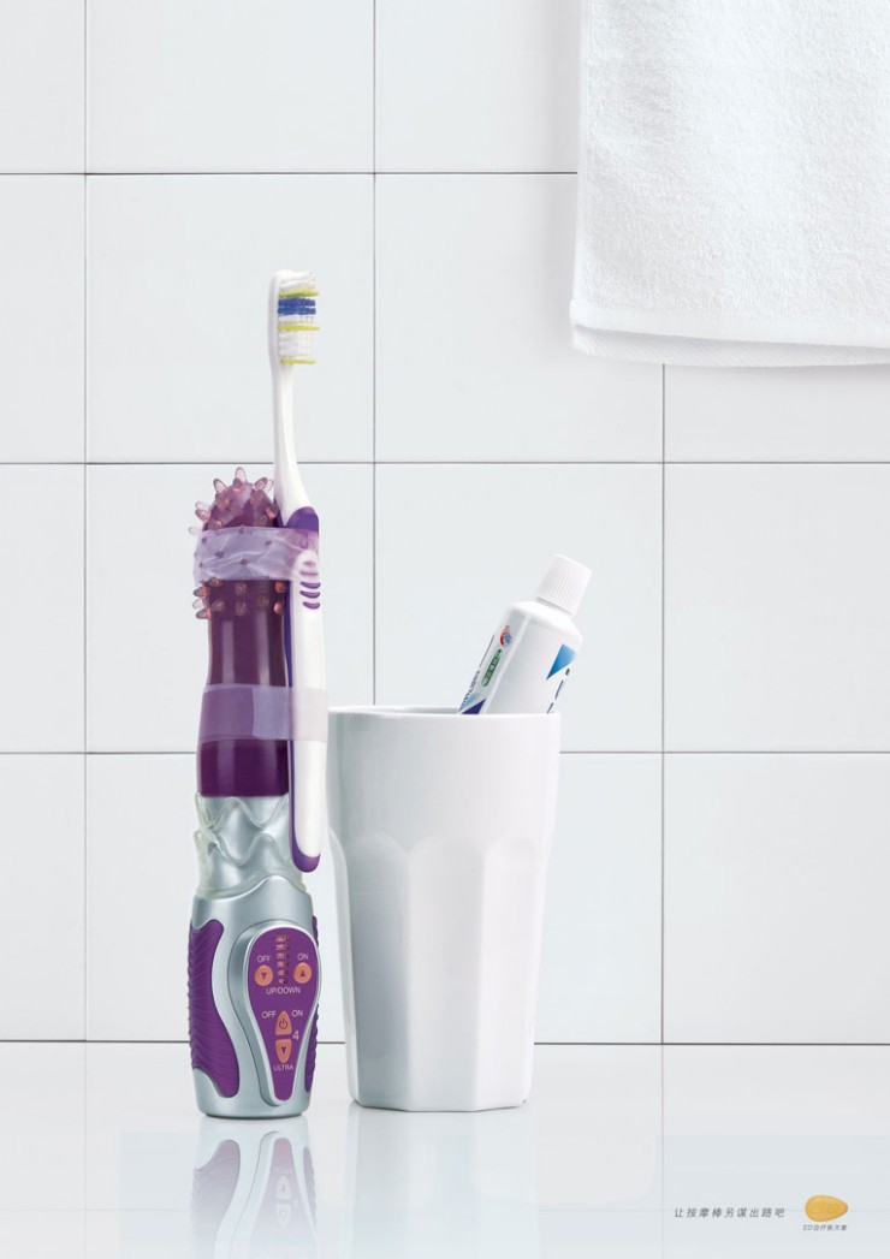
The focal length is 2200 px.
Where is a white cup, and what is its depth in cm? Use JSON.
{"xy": [441, 901], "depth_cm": 69.1}
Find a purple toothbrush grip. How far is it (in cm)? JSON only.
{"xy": [310, 600], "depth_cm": 69.3}
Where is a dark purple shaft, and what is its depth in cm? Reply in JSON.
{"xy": [243, 649], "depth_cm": 69.2}
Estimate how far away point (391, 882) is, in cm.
69.5
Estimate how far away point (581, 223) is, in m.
0.838
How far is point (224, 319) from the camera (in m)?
0.854
